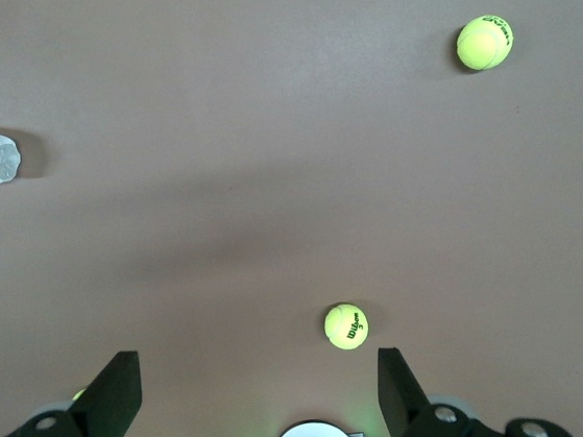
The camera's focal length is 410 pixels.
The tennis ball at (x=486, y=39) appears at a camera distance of 20 in.
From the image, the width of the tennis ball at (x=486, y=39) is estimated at 3 in.
